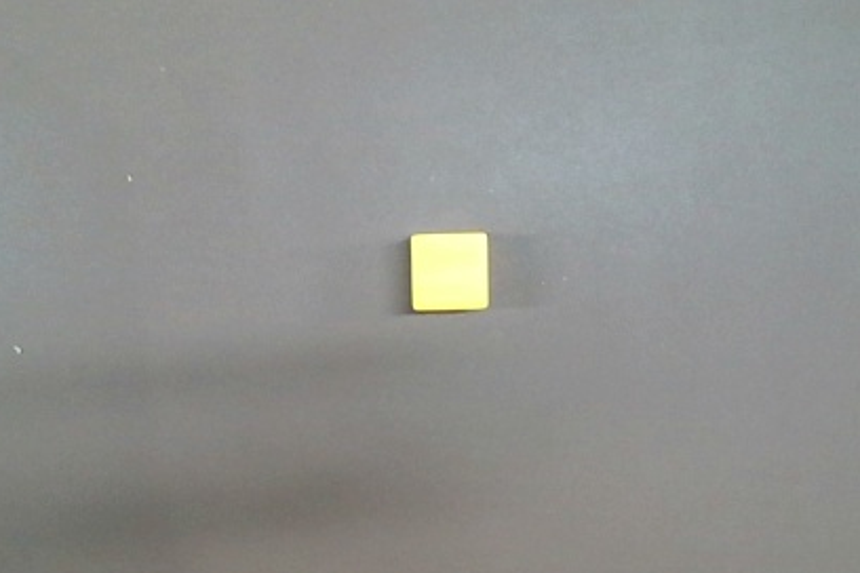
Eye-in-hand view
Question: Would a 77 millimeters slot accommodate the yellow cube widthwise?
A) No
B) Yes
Answer: B

Question: Work out how far the yellow cube is from the camera's viewpoint.
A) 260 millimeters
B) 1113 millimeters
C) 2301 millimeters
D) 538 millimeters
Answer: D

